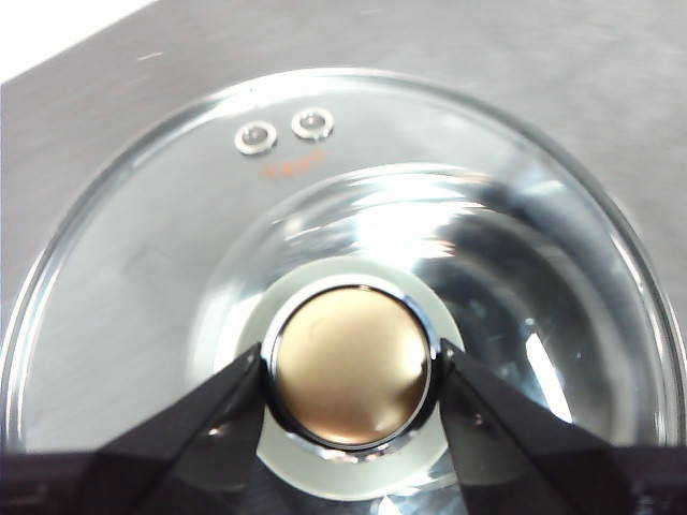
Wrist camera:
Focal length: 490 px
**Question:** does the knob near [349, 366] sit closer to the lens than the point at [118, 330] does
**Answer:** Yes.

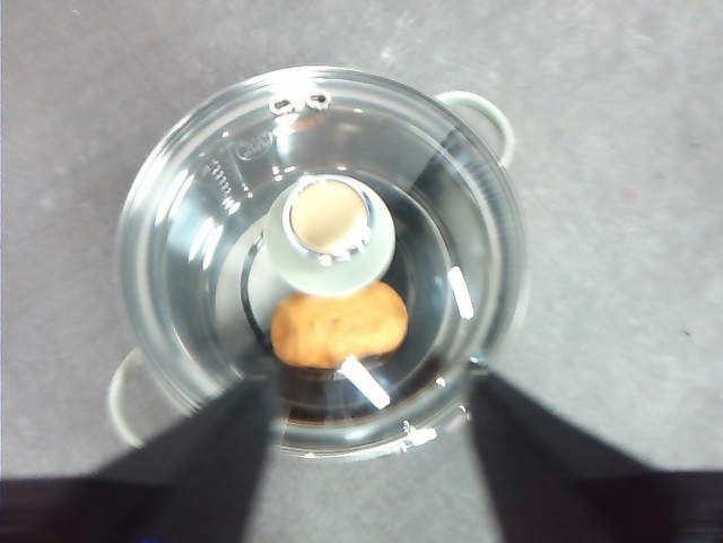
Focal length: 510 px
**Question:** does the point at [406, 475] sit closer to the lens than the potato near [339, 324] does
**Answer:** No.

